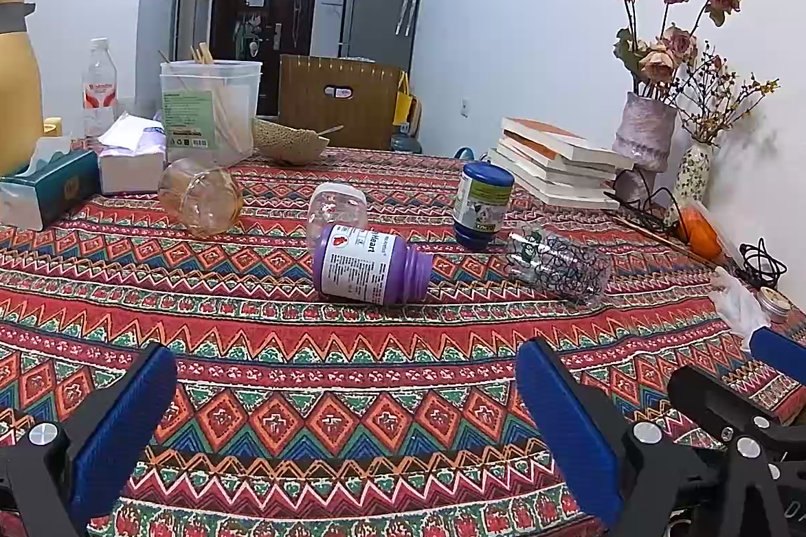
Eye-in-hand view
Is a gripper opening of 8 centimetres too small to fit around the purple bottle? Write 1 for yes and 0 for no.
0
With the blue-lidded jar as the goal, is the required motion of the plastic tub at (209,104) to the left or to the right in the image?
right
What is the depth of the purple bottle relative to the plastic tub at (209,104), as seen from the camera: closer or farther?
closer
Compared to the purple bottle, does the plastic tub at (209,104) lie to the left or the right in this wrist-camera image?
left
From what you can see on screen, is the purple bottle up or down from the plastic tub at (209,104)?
down
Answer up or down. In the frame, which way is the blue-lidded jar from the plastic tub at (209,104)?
down
